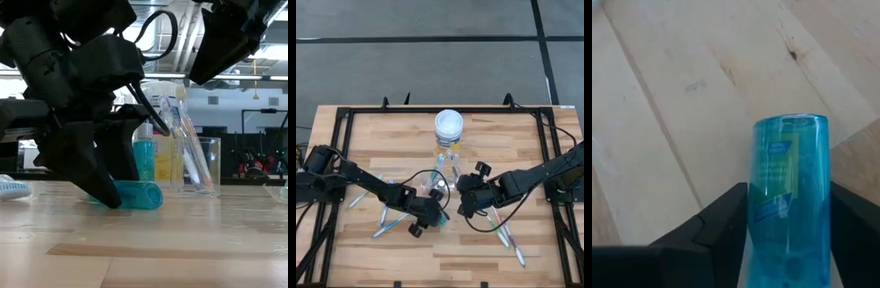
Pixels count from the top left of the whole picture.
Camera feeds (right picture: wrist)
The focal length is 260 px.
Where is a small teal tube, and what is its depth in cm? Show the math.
Pixel: (788, 184)
Edges: (748, 200), (830, 200)
Span in pixels = 830 - 748 = 82 px
Real span ≈ 2.8 cm
Distance = focal length × real span / span in pixels = 260 × 2.8 / 82 = 8.9 cm
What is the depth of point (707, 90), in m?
0.12
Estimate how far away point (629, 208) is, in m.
0.11
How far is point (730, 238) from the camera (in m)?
0.07
